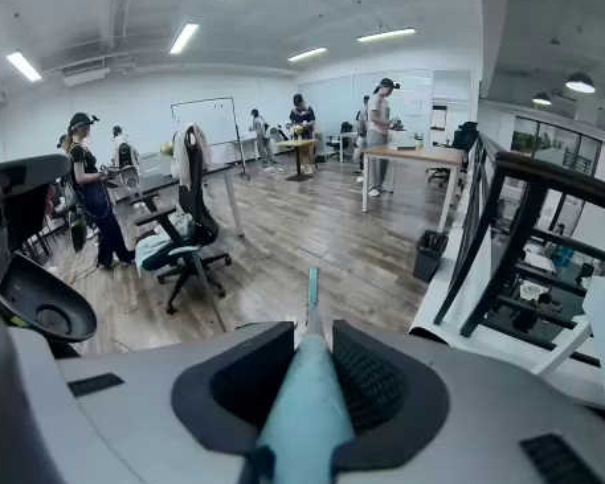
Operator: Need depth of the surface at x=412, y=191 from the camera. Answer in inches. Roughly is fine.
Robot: 112
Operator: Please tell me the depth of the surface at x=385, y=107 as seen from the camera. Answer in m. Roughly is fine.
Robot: 2.18
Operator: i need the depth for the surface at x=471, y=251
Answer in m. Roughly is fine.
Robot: 0.65
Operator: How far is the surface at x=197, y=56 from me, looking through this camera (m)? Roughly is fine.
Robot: 3.25
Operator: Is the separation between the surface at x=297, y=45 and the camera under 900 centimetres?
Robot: Yes
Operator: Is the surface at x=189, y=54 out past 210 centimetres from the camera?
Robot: Yes
